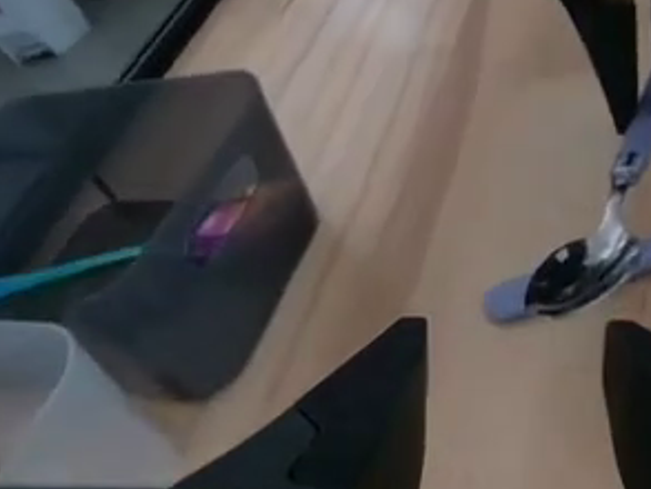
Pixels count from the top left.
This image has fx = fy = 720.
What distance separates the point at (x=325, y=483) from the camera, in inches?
Roughly 2.4 inches
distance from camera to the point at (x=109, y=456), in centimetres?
Roughly 27.7 centimetres
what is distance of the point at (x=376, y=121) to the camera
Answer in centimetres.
Roughly 42.0 centimetres
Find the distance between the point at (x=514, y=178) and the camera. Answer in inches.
Roughly 13.3 inches
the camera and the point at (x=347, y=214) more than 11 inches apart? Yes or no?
Yes
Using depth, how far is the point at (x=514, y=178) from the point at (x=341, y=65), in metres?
Roughly 0.182 metres
